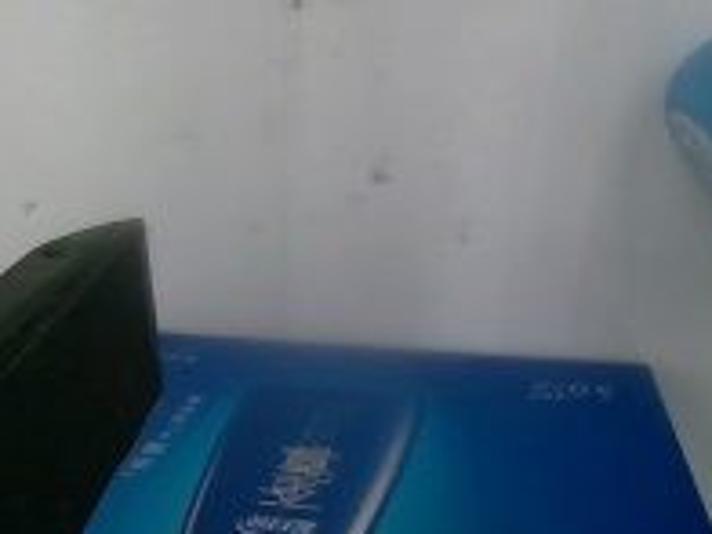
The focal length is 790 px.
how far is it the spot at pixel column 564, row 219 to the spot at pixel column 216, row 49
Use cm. 15.1
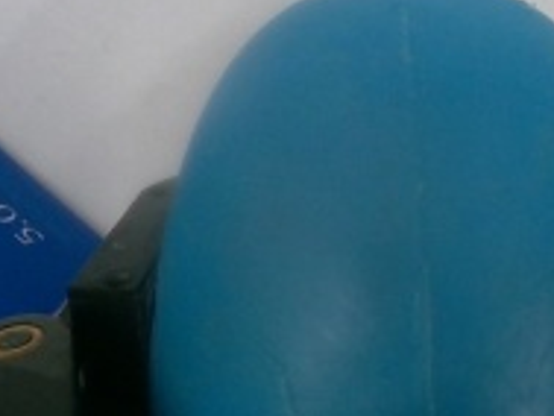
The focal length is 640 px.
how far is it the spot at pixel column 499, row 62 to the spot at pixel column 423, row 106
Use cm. 1.5
